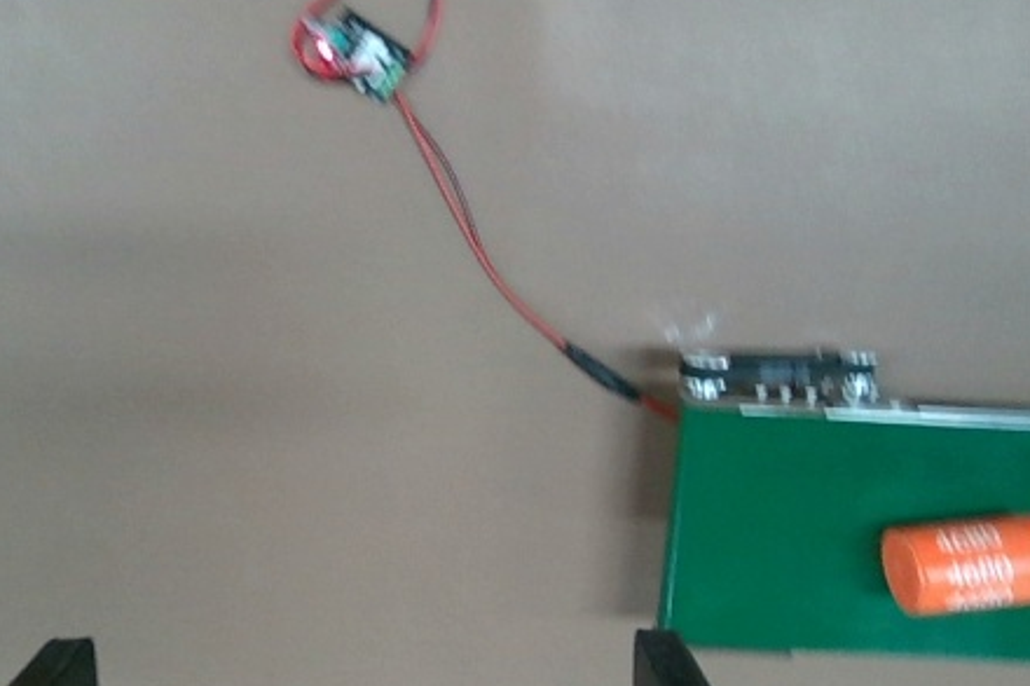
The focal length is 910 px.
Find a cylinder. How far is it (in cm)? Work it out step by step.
Pixel: (974, 560)
Endpoints: (970, 518), (979, 608)
Apparent span = √((979 − 970)² + (608 − 518)²) = 90 px
Physical span ≈ 5.0 cm
Depth = focal length × physical span ÷ apparent span = 910 × 5.0 ÷ 90 = 50.6 cm
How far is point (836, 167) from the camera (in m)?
0.55
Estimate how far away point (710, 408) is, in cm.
51.5
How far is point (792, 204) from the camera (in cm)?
55.8
